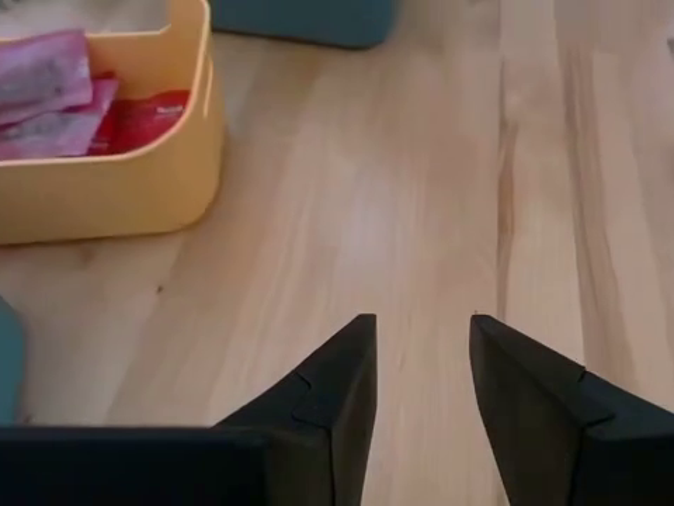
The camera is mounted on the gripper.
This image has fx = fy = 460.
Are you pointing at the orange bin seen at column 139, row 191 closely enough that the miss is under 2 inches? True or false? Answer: false
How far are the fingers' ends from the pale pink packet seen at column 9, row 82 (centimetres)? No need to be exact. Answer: Estimated at 33 centimetres.
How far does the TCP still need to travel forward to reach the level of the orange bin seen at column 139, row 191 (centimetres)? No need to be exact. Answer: Close to 13 centimetres.
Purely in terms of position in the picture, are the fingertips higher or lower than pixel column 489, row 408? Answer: The fingertips are higher in the picture.
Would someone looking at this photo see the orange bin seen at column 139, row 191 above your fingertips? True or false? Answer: True.
